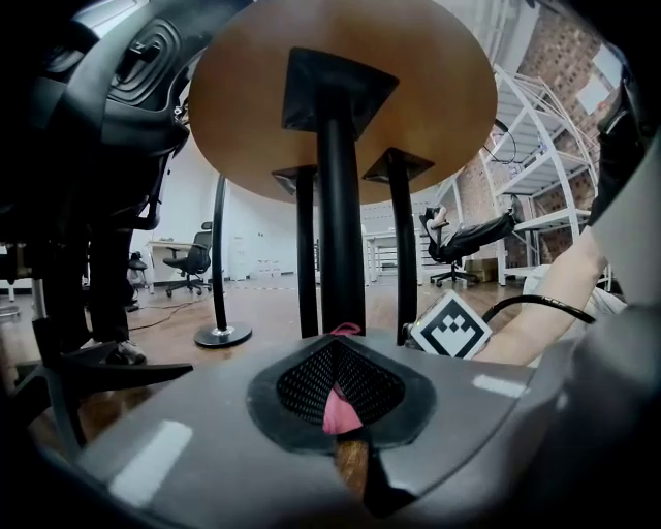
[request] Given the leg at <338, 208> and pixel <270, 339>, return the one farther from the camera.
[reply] Pixel <270, 339>
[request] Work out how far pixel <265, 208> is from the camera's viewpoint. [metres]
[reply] 4.490 m
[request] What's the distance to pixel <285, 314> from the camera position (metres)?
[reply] 1.037 m
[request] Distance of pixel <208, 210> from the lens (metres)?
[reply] 2.888 m
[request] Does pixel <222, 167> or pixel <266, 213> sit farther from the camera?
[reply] Pixel <266, 213>
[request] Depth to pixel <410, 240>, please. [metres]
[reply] 0.549 m
